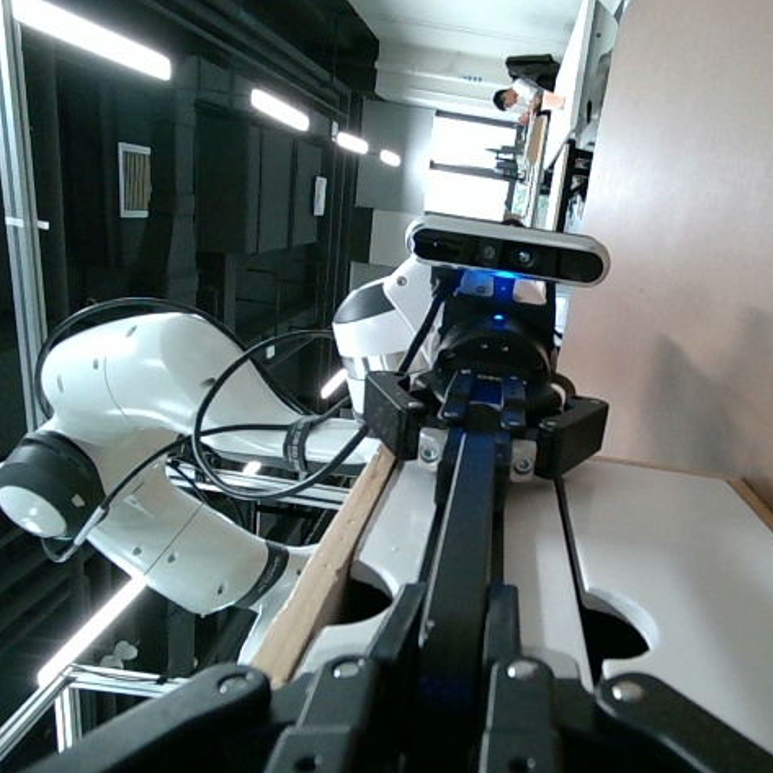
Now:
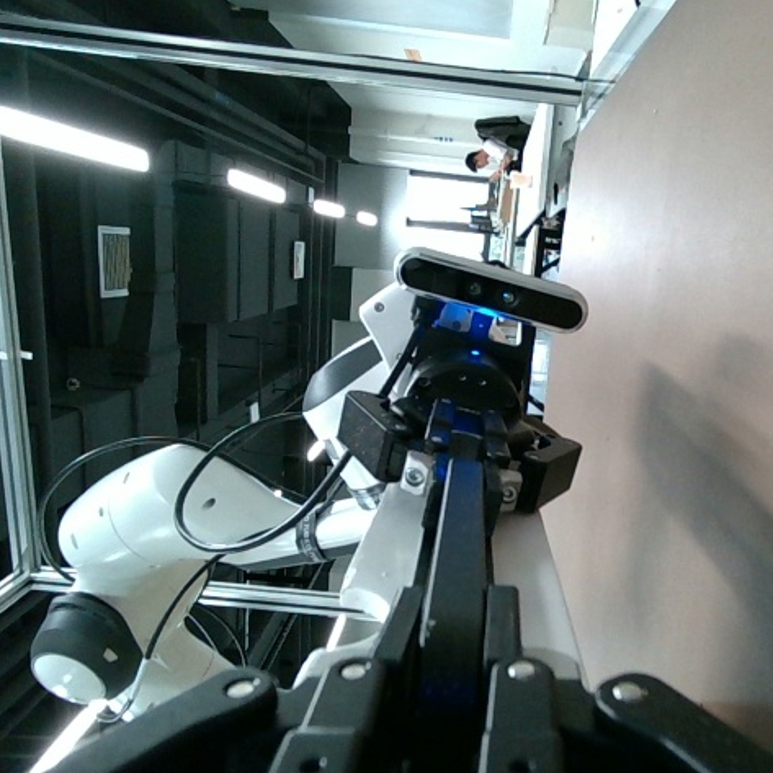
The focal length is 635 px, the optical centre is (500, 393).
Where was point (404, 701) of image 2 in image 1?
on the gripper
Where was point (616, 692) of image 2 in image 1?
on the gripper
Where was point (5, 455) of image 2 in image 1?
[21, 327]
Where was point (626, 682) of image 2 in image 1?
on the gripper
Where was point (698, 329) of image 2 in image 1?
[762, 103]
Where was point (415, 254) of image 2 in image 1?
moved
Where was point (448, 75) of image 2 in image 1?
out of view
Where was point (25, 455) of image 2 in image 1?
[40, 329]
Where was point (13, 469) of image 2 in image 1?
[29, 343]
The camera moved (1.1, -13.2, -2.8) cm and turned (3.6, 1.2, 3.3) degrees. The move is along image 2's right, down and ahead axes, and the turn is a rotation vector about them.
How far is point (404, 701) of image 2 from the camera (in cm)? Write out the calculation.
Same point in image 1: it moves with the camera, so can't triangulate
Depth ≈ 12.6 cm
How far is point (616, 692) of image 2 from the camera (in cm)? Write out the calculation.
Same point in image 1: it moves with the camera, so can't triangulate
Depth ≈ 11.0 cm
